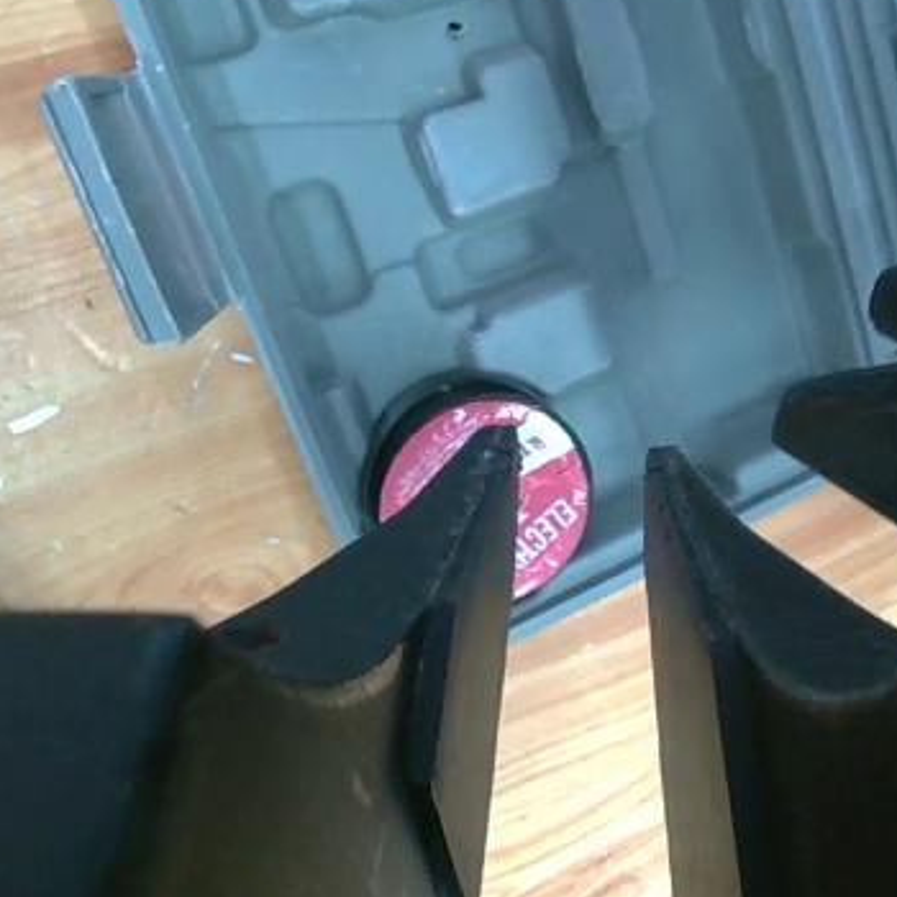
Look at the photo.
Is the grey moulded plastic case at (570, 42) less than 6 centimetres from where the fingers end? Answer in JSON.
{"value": false}
